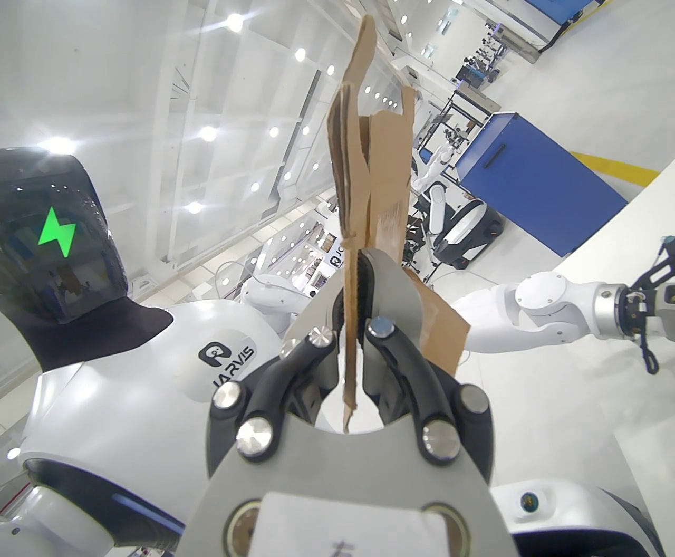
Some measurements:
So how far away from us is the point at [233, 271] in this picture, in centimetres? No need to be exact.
542 centimetres
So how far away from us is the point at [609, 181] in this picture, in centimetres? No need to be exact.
154 centimetres
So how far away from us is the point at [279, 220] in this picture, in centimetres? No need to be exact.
689 centimetres
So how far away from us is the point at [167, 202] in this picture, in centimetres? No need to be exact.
459 centimetres
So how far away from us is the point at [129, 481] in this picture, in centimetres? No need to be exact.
20 centimetres
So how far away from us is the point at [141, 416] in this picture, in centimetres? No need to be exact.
23 centimetres
